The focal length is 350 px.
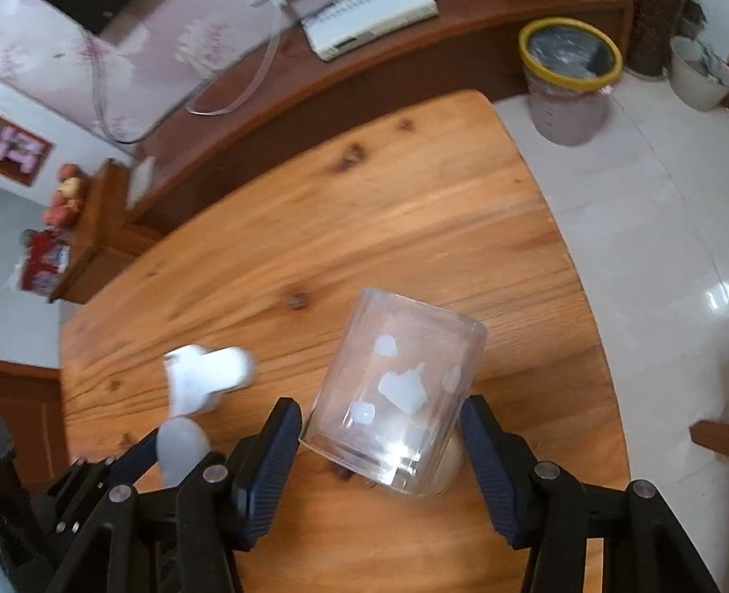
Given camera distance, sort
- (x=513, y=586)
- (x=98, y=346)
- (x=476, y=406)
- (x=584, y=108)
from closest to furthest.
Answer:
(x=476, y=406), (x=513, y=586), (x=98, y=346), (x=584, y=108)

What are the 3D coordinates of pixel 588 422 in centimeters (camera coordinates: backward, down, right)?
(-14.7, 6.6, 11.8)

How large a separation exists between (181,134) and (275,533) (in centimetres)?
111.6

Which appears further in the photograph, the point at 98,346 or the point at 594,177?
the point at 594,177

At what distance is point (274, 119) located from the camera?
0.791 m

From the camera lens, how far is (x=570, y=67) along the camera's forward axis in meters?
0.587

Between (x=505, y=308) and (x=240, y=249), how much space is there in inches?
7.92

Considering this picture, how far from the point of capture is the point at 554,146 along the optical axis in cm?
82.4

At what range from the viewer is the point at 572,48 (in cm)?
57.3

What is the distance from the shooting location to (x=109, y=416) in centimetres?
30.3

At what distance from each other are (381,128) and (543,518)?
25.6 cm

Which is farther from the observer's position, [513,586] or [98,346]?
[98,346]

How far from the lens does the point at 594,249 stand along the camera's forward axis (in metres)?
0.734

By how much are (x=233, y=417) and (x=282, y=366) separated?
0.195 ft

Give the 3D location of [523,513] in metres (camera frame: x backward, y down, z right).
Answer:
(-0.061, 0.048, 0.035)

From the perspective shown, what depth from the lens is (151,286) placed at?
308 mm

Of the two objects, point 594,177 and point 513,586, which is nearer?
point 513,586

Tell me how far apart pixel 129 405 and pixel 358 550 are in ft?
0.885

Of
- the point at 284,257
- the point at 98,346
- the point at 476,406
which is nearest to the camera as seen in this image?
the point at 476,406

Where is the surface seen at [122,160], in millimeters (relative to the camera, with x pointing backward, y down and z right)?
(-1013, -526, -927)

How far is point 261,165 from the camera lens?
3.114ft

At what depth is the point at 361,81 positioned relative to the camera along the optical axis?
2.425 feet

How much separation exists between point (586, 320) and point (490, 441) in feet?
0.388
